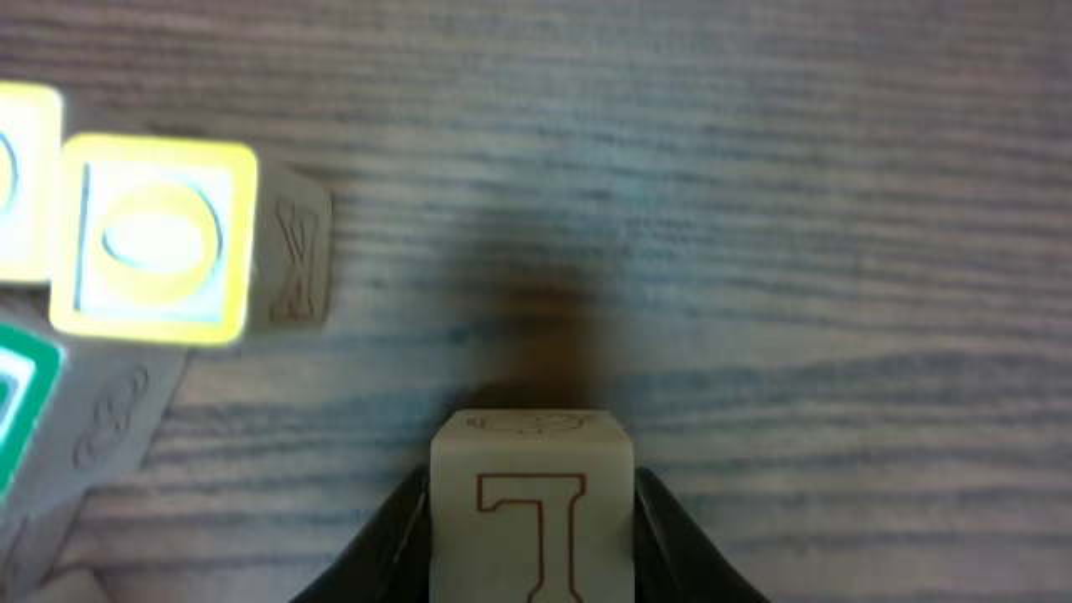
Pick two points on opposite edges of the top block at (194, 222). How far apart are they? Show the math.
True span ≈ 3.0 cm
Edge pixels: (185, 343), (201, 140)
Span in the image = √((201 − 185)² + (343 − 140)²) = 204 px
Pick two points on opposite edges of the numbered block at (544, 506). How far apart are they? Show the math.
True span ≈ 3.0 cm
Edge pixels: (431, 506), (632, 506)
Span in the image = 632 − 431 = 201 px
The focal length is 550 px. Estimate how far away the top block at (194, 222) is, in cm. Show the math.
Distance = focal length × true span ÷ span in the image = 550 × 3.0 ÷ 204 = 8.1 cm
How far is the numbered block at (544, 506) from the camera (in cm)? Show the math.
Distance = focal length × true span ÷ span in the image = 550 × 3.0 ÷ 201 = 8.2 cm
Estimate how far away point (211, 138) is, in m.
0.111
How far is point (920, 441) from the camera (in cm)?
10.8
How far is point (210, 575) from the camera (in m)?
0.109
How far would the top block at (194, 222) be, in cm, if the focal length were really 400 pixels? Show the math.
Distance = focal length × true span ÷ span in the image = 400 × 3.0 ÷ 204 = 5.9 cm
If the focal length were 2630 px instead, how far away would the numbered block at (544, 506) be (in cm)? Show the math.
Distance = focal length × true span ÷ span in the image = 2630 × 3.0 ÷ 201 = 39.3 cm
